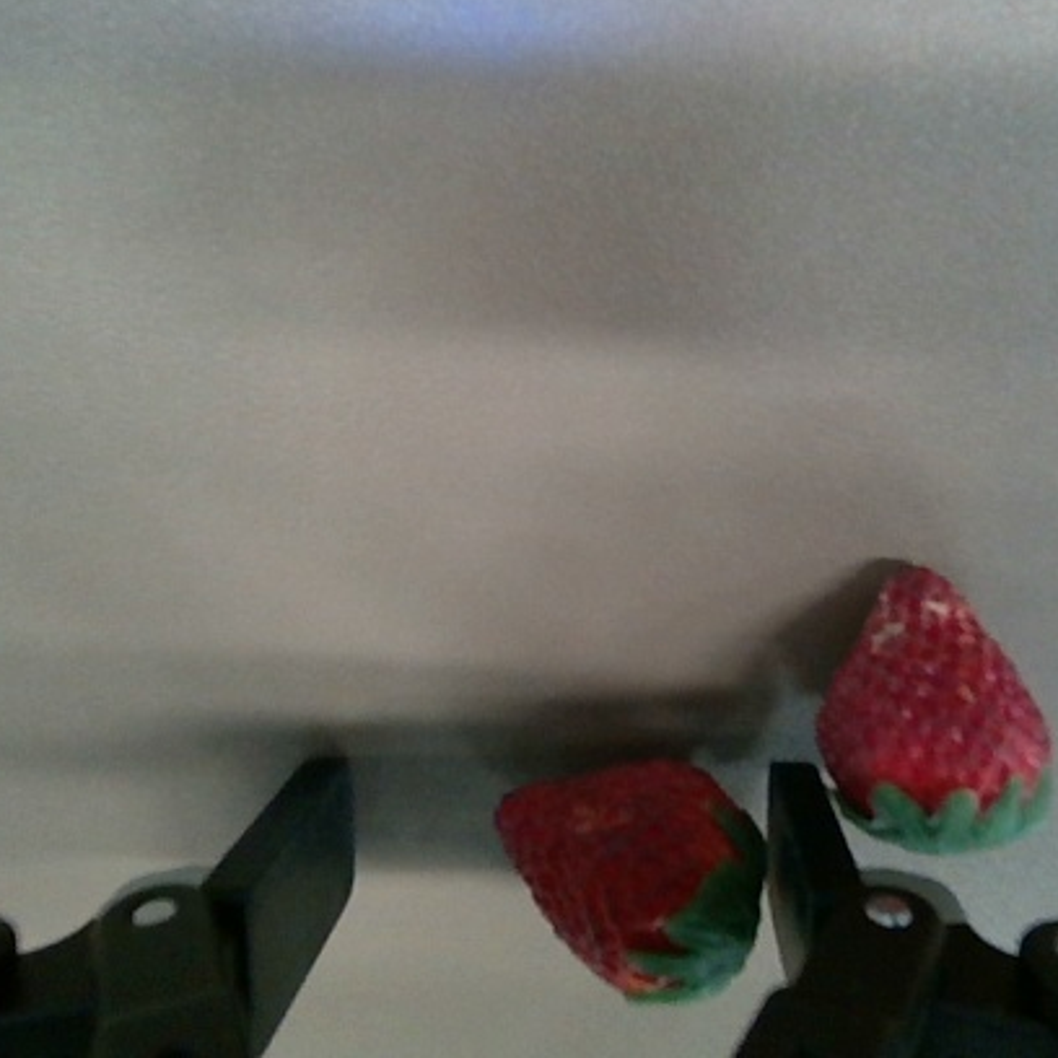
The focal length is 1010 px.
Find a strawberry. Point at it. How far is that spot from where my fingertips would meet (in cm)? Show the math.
Where the fingertips would meet: at (568, 805), depth ≈ 16.4 cm
Strawberry: at (641, 864), depth ≈ 12.9 cm
Forward = object depth - fingertip depth = 12.9 - 16.4 = -3.5 cm
Right of the fingertips ≈ 1.2 cm
Down from the fingertips ≈ -0.5 cm
Straight-line distance = sqrt(forward^2 + right^2 + down^2) = sqrt((-3.5)^2 + 1.2^2 + (-0.5)^2) = 3.7 cm
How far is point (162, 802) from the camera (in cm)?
14.7
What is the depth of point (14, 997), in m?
0.103
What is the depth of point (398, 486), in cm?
13.1
